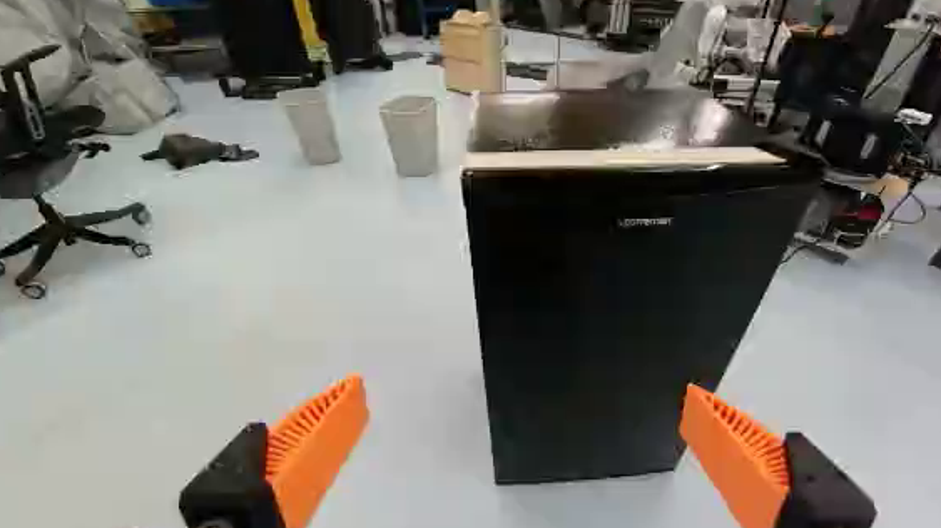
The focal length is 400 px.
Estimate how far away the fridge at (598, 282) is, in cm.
59.9
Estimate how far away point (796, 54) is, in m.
2.24
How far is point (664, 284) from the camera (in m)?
0.60
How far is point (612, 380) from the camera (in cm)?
74.5
